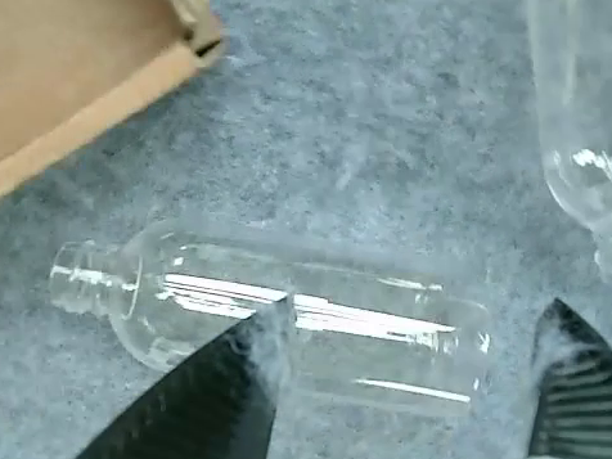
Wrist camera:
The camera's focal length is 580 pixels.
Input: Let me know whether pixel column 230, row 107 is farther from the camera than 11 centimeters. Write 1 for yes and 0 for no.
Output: 1
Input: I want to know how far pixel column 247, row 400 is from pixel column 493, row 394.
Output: 11.6 centimeters
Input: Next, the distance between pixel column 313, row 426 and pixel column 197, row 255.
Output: 7.2 centimeters
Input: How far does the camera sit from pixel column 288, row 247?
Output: 17.0 centimeters
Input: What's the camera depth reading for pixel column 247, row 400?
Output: 10.4 centimeters
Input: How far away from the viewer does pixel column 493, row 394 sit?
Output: 19.2 centimeters
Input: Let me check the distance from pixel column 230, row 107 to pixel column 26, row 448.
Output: 13.5 centimeters
